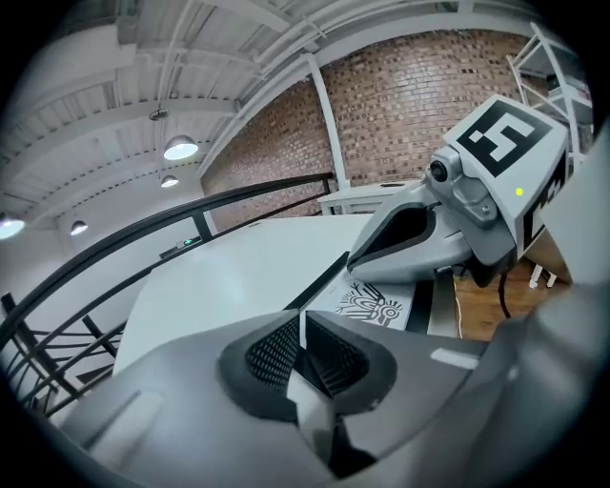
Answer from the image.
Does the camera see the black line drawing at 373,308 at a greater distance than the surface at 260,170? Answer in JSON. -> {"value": false}
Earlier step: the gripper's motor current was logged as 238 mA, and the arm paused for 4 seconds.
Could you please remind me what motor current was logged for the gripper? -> The gripper's motor current was logged as 238 mA.
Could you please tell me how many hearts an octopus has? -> An octopus has three hearts.
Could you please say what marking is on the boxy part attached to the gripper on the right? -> A blocky black-and-white square marker.
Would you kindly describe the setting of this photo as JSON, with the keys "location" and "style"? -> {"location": "indoors", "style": "industrial-looking room"}
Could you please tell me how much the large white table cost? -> I'm sorry, but I can't tell the table's price from a photo.
